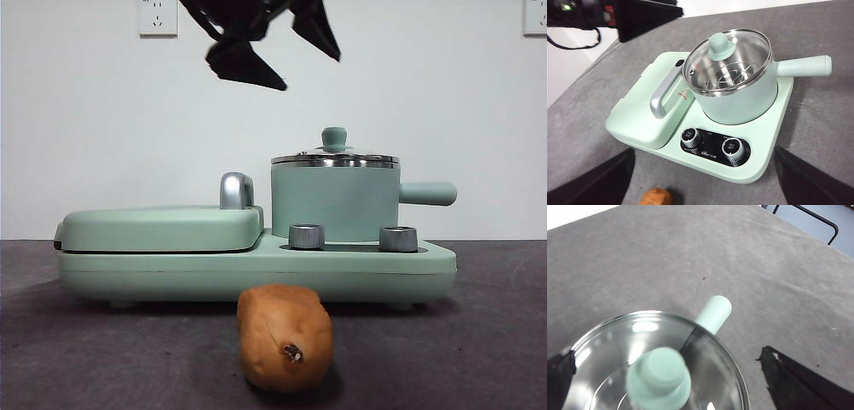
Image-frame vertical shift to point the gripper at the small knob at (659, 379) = Down
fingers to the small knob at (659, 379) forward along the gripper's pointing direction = 5 centimeters
